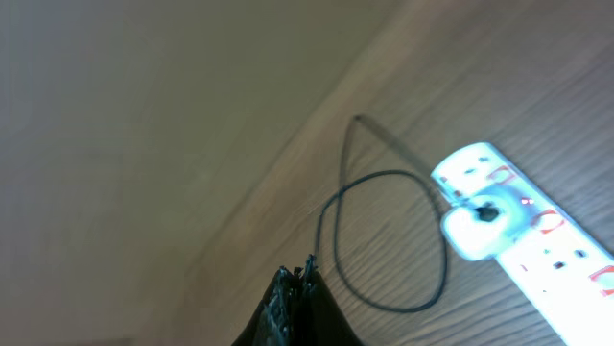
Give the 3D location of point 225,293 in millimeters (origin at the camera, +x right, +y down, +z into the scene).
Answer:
(-168, 262, 667)

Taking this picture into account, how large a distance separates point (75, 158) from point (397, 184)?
1.627ft

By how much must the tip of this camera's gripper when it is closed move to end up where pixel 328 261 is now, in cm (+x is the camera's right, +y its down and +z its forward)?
(3.7, 10.2, 37.6)

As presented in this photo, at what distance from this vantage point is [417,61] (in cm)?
42.4

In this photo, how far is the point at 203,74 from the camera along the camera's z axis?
1.493ft

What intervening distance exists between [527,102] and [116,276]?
0.889 meters

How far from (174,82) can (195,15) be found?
102mm

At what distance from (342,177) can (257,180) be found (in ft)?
0.769

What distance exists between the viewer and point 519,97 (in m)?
0.321

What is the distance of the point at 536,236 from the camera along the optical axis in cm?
26.3

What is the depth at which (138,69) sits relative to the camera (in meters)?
0.423

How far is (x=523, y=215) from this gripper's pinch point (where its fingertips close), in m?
0.240

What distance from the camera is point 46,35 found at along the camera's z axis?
0.362m

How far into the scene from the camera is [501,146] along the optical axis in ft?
1.065

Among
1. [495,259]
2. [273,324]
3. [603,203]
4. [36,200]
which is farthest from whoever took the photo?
[36,200]

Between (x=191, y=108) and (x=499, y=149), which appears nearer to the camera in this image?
(x=499, y=149)

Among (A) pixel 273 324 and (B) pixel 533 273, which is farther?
(B) pixel 533 273

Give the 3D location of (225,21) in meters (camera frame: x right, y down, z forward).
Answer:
(-0.104, -0.198, 0.410)

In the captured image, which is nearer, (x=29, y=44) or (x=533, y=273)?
(x=533, y=273)

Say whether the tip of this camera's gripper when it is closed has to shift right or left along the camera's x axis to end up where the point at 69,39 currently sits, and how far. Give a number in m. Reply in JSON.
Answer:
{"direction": "left", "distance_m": 0.283}

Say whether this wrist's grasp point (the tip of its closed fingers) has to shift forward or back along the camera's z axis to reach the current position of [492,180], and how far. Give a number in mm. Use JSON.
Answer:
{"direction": "forward", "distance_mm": 205}

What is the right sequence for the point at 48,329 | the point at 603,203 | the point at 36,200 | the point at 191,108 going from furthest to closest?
1. the point at 48,329
2. the point at 36,200
3. the point at 191,108
4. the point at 603,203

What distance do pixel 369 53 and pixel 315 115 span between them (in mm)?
141

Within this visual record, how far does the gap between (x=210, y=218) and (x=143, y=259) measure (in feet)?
0.670

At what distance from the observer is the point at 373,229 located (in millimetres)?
422

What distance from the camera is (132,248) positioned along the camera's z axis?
27.76 inches

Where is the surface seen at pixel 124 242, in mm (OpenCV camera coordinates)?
(-397, 157, 682)
